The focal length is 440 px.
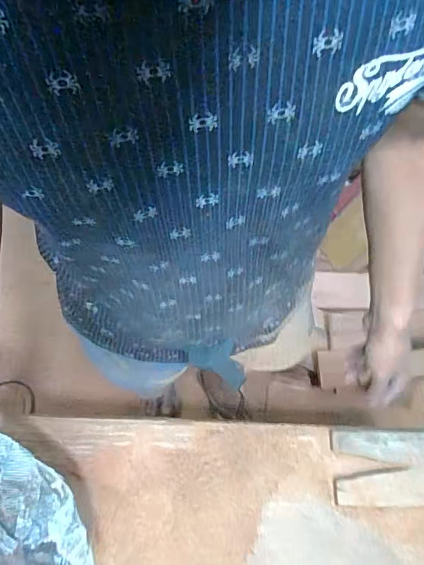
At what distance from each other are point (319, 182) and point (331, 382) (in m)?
1.21

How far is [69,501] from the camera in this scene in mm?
547

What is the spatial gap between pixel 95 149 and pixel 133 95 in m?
0.04

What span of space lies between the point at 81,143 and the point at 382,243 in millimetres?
390

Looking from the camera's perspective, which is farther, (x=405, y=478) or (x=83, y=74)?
(x=405, y=478)

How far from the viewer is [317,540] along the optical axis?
717 mm

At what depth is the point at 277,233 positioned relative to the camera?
33.0cm

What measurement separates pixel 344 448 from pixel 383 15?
70.0 cm

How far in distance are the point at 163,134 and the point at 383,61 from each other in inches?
4.64

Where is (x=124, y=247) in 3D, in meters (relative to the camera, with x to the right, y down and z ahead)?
(-0.061, -0.024, 0.311)

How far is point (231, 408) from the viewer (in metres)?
1.36

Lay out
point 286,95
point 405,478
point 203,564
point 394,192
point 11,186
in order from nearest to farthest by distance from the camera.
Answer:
point 286,95, point 11,186, point 394,192, point 203,564, point 405,478

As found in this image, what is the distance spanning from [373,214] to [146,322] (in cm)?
29.2

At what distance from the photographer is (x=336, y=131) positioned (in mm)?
248

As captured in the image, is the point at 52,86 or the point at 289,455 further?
the point at 289,455

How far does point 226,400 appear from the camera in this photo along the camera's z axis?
53.98 inches

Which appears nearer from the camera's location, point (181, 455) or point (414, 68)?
point (414, 68)

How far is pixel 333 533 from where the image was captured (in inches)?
28.35

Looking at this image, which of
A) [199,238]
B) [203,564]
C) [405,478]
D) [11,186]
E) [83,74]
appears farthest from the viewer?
[405,478]

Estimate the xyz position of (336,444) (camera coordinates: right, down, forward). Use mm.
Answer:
(214, 277, 758)

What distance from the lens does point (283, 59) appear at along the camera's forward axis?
0.21 m

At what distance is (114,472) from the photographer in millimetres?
736

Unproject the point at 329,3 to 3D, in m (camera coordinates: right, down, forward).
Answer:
(0.052, -0.123, 0.194)
